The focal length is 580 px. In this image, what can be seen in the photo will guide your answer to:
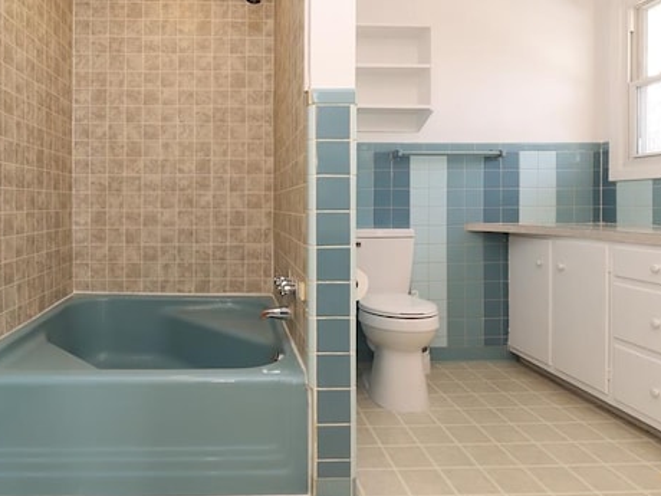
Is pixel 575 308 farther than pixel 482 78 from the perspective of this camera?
No

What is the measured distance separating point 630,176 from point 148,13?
2806mm

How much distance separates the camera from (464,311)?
11.3 ft

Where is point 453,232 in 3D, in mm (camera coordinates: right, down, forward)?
(726, -94, 3413)

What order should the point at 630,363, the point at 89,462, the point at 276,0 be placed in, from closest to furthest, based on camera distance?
the point at 89,462 < the point at 630,363 < the point at 276,0

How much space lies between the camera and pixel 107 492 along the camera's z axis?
177 centimetres

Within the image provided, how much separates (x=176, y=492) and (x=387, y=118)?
7.46ft

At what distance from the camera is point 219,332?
104 inches

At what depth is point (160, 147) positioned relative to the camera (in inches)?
124

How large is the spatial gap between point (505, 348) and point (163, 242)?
2.09 meters

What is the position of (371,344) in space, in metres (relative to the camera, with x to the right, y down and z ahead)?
(0.20, 0.46, 2.77)

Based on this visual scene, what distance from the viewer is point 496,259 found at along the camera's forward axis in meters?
3.45

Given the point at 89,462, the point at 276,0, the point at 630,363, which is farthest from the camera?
the point at 276,0

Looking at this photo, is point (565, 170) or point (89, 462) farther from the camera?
point (565, 170)

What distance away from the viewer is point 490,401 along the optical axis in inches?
107

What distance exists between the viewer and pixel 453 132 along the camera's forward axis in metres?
3.37

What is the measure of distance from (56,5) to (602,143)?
308 centimetres

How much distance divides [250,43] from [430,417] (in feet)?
7.04

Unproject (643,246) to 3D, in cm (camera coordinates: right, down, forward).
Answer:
(121, -1, 225)

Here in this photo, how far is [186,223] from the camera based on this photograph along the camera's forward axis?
10.4 feet

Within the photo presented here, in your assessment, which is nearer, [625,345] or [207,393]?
[207,393]

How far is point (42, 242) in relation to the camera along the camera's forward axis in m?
2.66

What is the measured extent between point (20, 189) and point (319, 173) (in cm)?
142
